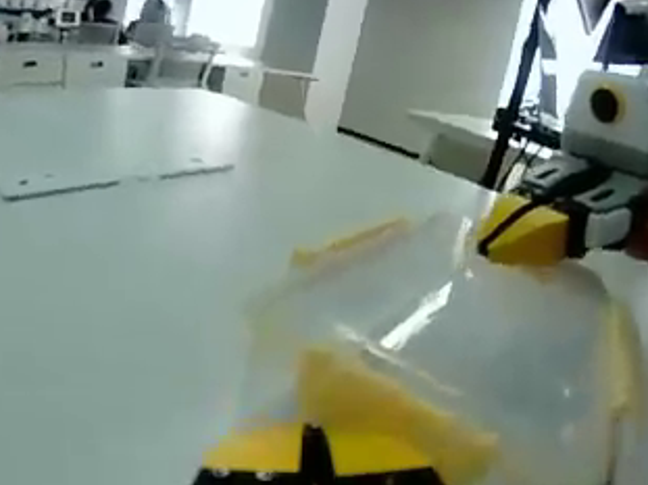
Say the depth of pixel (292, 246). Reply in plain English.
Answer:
The camera is 14.9 inches from pixel (292, 246).
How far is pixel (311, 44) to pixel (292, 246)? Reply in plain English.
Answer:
Approximately 171.4 inches.
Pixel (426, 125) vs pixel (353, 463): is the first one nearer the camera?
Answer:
No.
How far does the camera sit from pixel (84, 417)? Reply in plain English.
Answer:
Somewhere near 6.4 inches.
